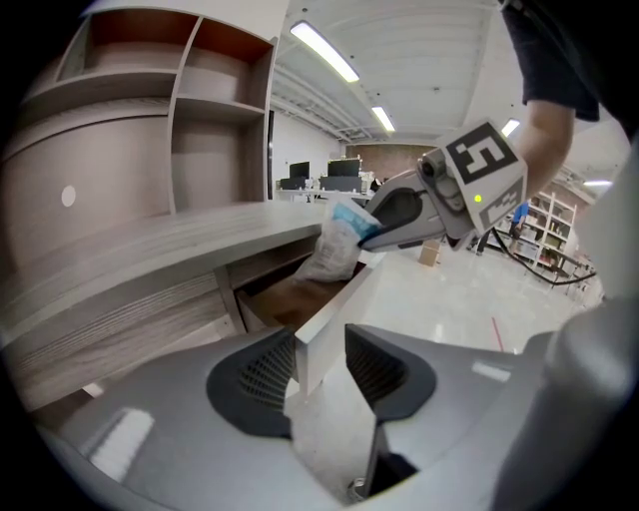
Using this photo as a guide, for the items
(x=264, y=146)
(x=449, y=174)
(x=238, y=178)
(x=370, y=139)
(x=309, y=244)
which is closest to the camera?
(x=449, y=174)

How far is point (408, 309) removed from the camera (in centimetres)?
105.1

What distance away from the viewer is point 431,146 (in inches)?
133.12

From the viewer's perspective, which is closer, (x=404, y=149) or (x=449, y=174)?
(x=449, y=174)

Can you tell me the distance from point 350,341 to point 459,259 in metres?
2.919

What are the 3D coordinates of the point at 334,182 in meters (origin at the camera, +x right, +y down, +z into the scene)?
(0.257, -1.269, 2.507)

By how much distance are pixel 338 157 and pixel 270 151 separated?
2952 millimetres

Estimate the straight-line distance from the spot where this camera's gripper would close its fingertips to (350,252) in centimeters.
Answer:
9.6

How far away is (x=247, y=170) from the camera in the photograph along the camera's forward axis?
17.55 inches

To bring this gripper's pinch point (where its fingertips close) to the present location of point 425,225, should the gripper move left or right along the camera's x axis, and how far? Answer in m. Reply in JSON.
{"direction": "right", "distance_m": 0.102}

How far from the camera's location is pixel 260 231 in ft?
0.402

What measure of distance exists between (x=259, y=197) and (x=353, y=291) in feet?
1.451

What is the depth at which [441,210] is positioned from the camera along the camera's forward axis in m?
0.124

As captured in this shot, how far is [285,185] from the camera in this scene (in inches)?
131.98

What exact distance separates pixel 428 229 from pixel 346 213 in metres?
0.088

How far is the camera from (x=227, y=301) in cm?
13.6

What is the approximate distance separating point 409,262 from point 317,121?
428.5cm

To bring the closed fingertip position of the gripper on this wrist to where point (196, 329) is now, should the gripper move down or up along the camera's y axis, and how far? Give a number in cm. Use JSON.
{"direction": "down", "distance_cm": 2.2}

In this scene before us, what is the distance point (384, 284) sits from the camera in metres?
1.360

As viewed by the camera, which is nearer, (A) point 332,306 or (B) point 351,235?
(A) point 332,306

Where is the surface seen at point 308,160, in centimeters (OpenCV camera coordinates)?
(-36.9, -279.0, 405.1)

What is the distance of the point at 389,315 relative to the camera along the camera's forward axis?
3.312 ft

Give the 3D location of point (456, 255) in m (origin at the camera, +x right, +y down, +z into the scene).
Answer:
(2.421, 0.024, 2.135)

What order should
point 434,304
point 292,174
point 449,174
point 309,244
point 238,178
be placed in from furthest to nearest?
point 292,174 → point 434,304 → point 238,178 → point 309,244 → point 449,174

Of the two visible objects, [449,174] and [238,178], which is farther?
[238,178]

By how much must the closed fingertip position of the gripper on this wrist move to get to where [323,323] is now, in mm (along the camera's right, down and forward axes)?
(-5, 5, 9)

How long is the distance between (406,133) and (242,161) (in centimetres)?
552.0
